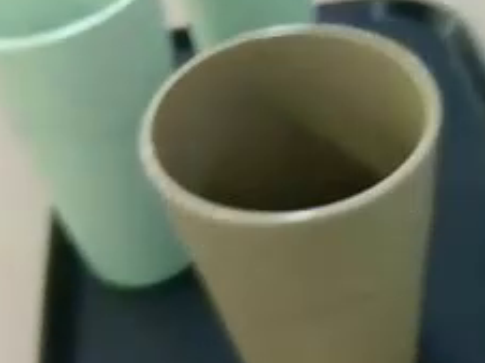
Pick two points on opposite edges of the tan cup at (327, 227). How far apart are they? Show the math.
Real span ≈ 7.8 cm
Opposite edges: (204, 289), (434, 174)
Span in the image = sqrt((434 - 204)^2 + (289 - 174)^2) = 257 px
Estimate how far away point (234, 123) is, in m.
0.264
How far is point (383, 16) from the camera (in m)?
0.525
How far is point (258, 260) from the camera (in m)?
0.208
